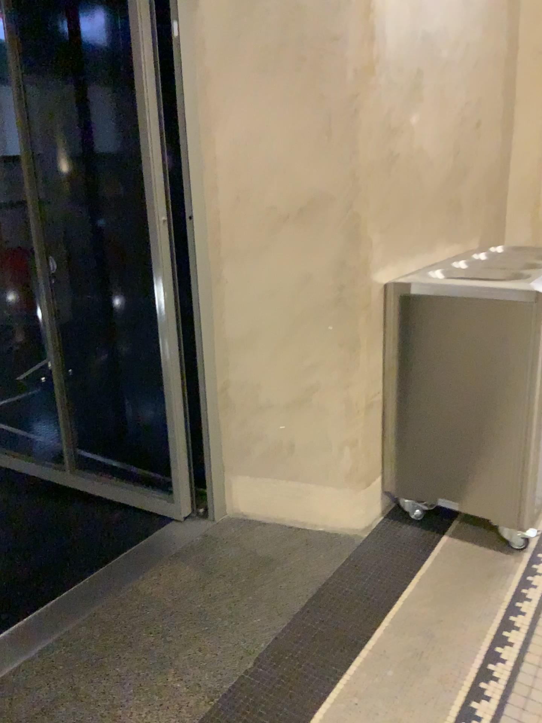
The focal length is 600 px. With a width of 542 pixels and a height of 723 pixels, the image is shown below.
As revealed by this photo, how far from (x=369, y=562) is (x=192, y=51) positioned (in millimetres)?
1946

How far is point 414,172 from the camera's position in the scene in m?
2.35

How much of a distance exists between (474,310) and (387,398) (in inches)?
18.5

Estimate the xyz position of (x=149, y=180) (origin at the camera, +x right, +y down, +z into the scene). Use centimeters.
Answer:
(-44, -63, 220)

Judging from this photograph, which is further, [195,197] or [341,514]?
[341,514]

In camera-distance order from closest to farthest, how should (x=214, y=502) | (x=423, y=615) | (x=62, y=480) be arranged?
(x=423, y=615), (x=214, y=502), (x=62, y=480)

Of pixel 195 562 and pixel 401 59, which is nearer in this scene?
pixel 401 59

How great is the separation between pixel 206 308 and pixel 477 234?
5.24 ft

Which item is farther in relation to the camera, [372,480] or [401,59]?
[372,480]

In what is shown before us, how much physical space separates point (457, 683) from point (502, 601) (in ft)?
1.35

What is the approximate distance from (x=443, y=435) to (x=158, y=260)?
4.18ft

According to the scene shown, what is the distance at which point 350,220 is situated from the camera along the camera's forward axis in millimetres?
2096

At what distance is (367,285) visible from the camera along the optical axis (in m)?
2.16

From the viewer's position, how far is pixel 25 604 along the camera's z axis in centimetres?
208

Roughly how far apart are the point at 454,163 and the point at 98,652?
239 centimetres

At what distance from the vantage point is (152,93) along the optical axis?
211 cm

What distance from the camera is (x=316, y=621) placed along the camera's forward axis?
6.35 feet

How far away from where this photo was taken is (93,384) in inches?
110

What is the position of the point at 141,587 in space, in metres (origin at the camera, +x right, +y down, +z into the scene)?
(-0.46, 0.83, 2.14)

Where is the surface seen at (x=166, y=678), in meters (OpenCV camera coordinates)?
(-0.30, 0.94, 1.75)

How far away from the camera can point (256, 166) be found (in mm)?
2148

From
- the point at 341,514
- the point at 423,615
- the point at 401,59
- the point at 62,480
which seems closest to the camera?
the point at 423,615

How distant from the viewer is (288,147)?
2.09 metres
